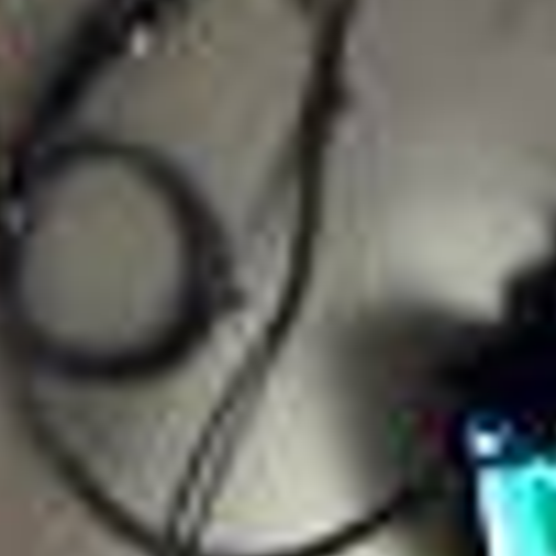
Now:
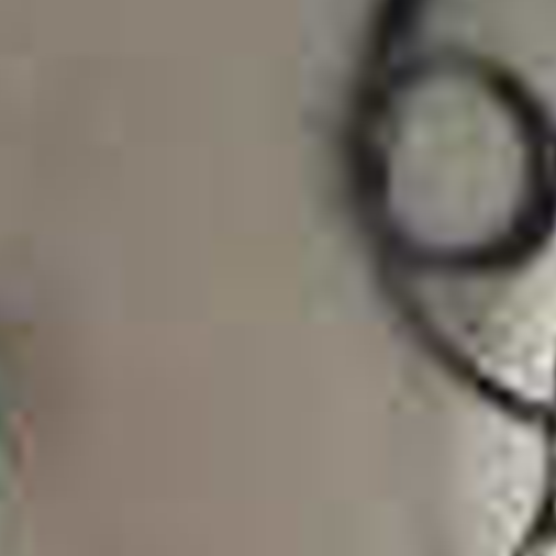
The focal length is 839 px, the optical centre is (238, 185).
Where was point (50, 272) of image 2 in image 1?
out of view
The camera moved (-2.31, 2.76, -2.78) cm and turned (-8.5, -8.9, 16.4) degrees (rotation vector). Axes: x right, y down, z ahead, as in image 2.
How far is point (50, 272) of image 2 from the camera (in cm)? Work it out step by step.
Same point in image 1: out of view, so can't triangulate
Depth by eye ≈ 30.6 cm
